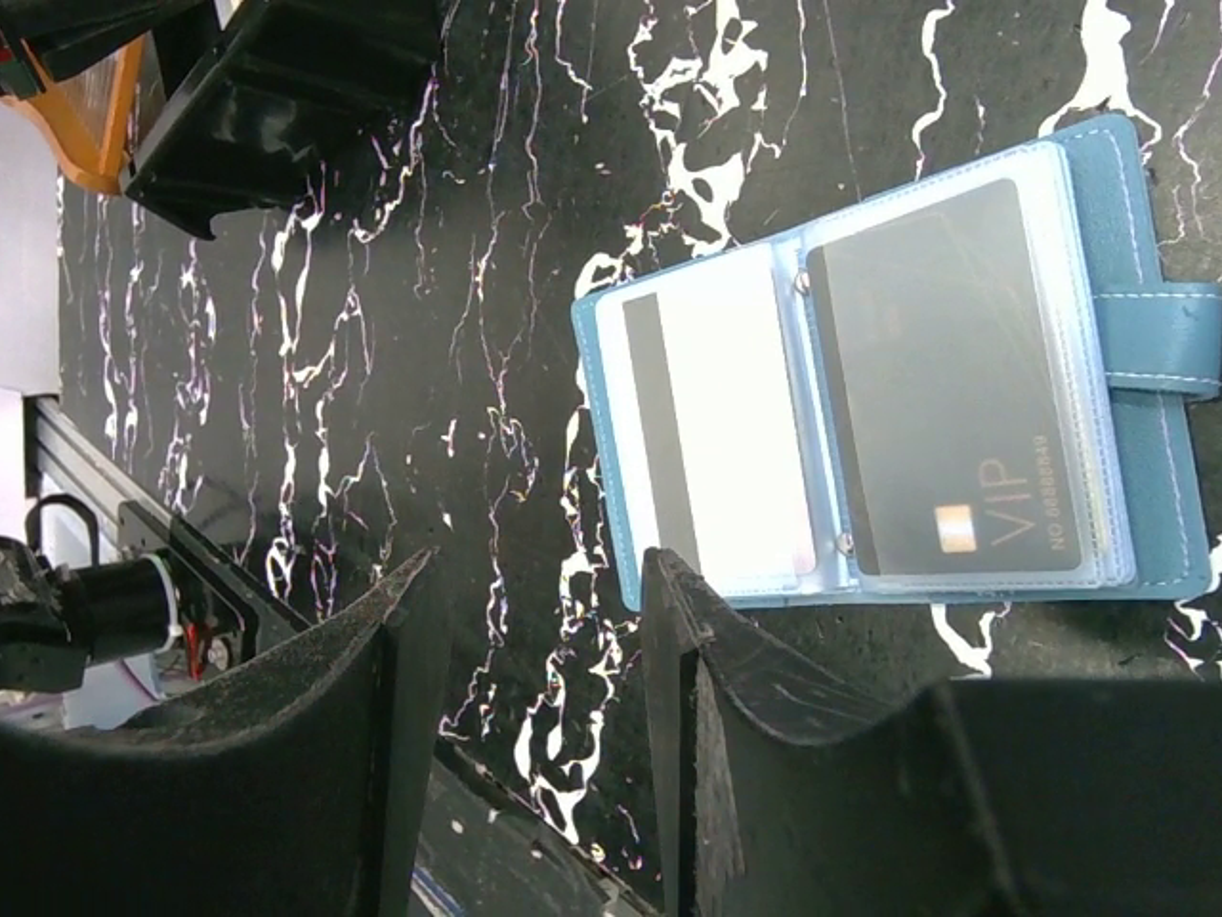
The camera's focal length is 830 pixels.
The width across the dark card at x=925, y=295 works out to 5.1 centimeters.
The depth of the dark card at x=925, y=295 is 19.2 centimeters.
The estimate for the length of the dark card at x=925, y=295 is 8.5 centimeters.
